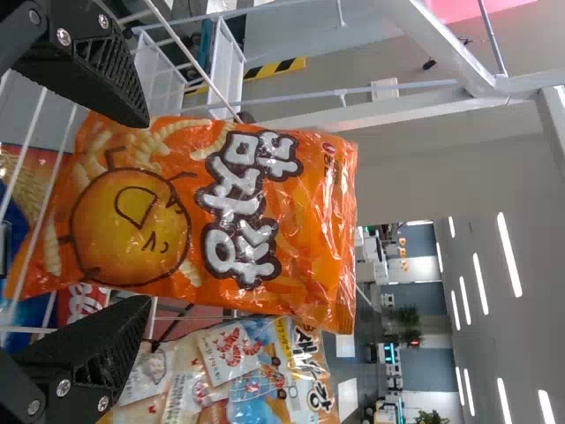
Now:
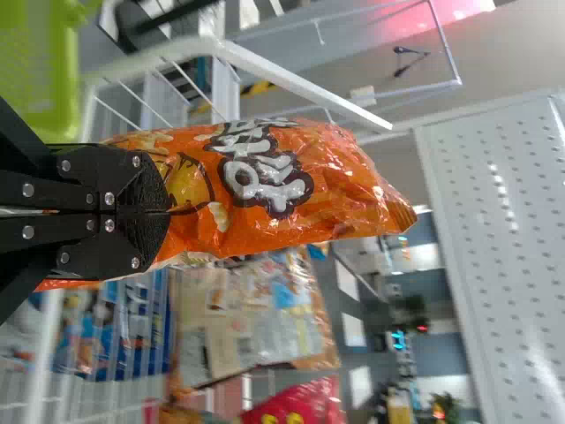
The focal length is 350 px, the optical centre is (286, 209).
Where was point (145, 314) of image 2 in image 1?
out of view
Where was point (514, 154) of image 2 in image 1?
out of view
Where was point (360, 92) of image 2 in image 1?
[382, 83]
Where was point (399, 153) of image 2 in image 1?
[422, 156]
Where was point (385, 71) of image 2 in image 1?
[412, 64]
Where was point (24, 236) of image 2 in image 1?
out of view
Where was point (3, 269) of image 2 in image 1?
on the gripper
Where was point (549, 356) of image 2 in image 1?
out of view
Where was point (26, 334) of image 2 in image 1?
out of view
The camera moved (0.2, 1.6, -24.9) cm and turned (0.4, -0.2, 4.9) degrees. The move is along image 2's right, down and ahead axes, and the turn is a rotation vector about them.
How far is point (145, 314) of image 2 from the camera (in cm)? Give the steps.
In image 1: out of view, so can't triangulate
Depth by eye ≈ 46.3 cm
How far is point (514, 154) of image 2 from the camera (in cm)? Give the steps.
In image 1: out of view, so can't triangulate
Depth by eye ≈ 43.9 cm
